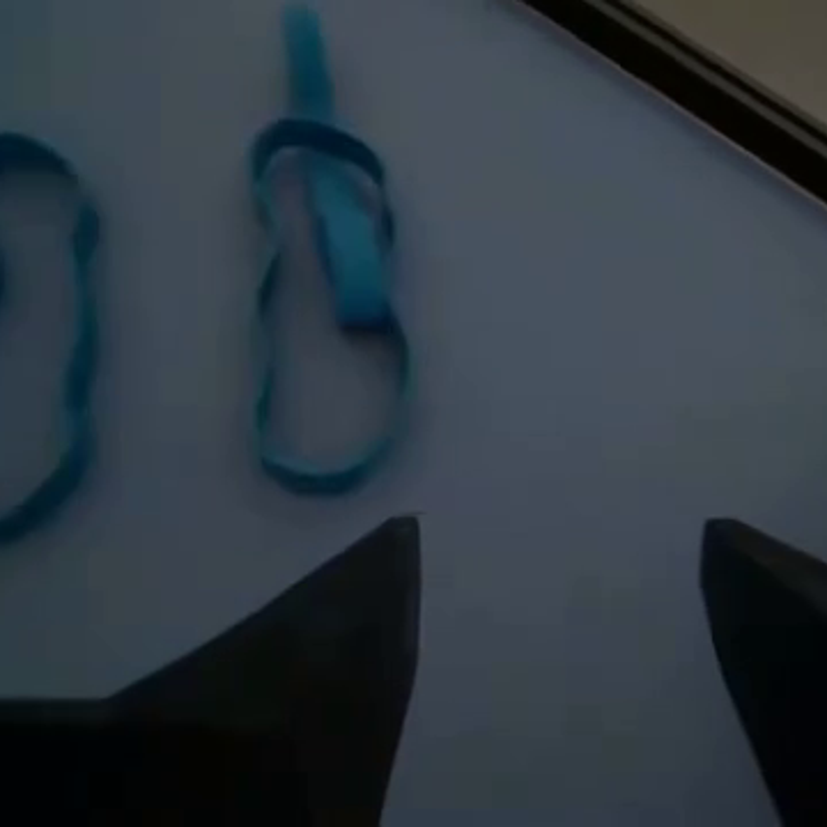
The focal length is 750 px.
What's the vertical misalignment between the gripper heading and the blue strip at (3, 152), seen in the wrist cam? Roughly is fine. Up by 0.05 metres
Figure out whether the blue strip at (3, 152) lies left or right of the hand. Left
please estimate depth for the blue strip at (3, 152)
Roughly is fine. ~0.27 metres
